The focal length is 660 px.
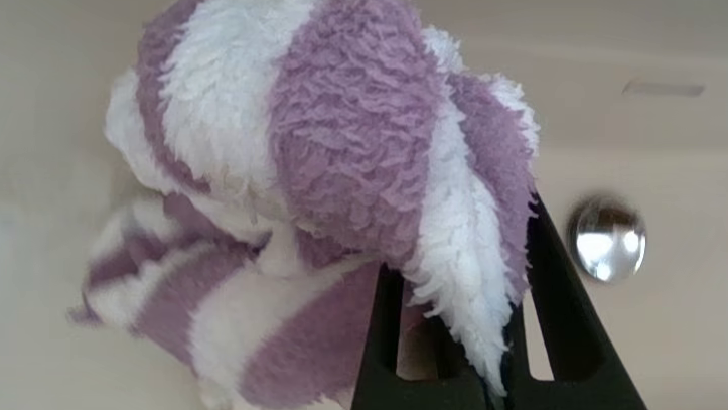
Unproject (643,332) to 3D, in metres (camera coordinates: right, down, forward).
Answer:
(0.230, 0.105, 0.520)

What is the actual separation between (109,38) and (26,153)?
0.284 feet

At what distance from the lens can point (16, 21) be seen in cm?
41.5

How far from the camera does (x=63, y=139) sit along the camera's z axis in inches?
15.98

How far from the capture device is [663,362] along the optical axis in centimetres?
51.8

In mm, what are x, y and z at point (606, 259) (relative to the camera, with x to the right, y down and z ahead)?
(199, 45, 524)

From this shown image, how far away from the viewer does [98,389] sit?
1.217 ft

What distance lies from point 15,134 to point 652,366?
0.49 m

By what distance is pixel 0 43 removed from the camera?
0.41m

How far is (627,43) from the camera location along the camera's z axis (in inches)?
16.72

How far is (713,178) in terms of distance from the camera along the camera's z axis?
53.6 centimetres

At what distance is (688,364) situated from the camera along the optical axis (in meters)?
0.52

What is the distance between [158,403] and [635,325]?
1.212ft

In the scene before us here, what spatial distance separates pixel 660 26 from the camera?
429 mm

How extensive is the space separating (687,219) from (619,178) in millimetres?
68

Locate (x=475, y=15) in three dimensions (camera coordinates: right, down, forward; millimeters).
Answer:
(71, -119, 408)
